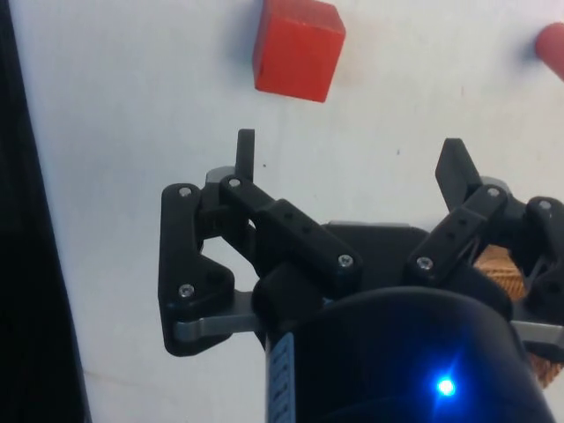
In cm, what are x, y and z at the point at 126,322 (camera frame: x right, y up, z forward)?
(-16.5, -10.7, 56.6)

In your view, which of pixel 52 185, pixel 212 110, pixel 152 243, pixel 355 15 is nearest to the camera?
pixel 355 15

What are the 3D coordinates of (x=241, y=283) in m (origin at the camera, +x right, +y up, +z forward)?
(-0.043, -0.063, 0.538)

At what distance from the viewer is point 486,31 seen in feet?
1.289

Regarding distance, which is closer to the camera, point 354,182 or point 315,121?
point 315,121

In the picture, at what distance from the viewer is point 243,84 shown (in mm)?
404

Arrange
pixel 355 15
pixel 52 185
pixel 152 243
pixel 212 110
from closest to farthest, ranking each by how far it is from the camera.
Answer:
pixel 355 15 < pixel 212 110 < pixel 52 185 < pixel 152 243

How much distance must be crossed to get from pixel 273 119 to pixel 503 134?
7.61 inches

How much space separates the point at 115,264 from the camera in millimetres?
512

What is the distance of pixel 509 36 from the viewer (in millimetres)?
397

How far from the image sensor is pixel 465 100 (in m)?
0.427

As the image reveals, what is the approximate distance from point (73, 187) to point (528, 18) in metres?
0.377

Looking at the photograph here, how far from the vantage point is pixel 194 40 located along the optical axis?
0.381 m

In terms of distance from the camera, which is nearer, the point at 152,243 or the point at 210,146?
the point at 210,146

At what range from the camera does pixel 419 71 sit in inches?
16.08

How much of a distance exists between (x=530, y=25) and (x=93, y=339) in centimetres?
50.4

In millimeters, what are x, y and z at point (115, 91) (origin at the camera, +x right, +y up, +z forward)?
(-125, 96, 401)

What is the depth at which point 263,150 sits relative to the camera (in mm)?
442

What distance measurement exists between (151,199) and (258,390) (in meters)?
0.312

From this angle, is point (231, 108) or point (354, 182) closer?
point (231, 108)

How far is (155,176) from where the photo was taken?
1.479ft

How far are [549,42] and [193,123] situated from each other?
0.269 meters

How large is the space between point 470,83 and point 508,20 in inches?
1.99
